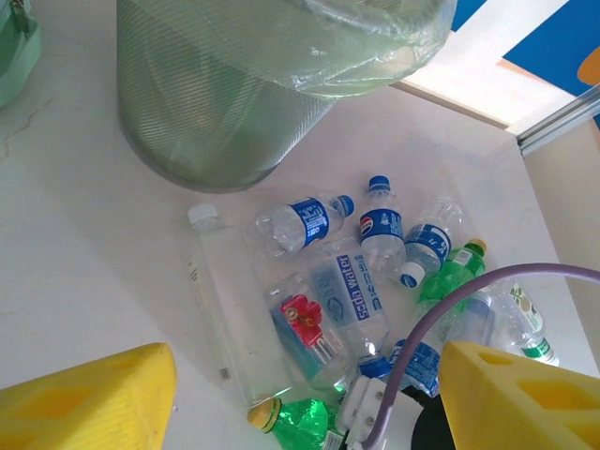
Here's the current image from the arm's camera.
Query: please estimate depth for the bin near (235, 104)
Result: about 0.305 m
Query: Find the depth of the bottles near (352, 295).
Result: about 0.414 m
Query: Which of the two, the spot at pixel (524, 213) or the spot at pixel (381, 199), is further from the camera?
Result: the spot at pixel (524, 213)
Query: Determine whether the spot at pixel (99, 40) is located at a distance greater than 0.73 m from the camera. Return a boolean.
Result: false
Query: How far from the camera would you say the spot at pixel (381, 198) is?
Result: about 0.518 m
Query: If I drew a straight line from the bin near (235, 104) to the bottles near (352, 295), how long would it be?
Result: about 0.237 m
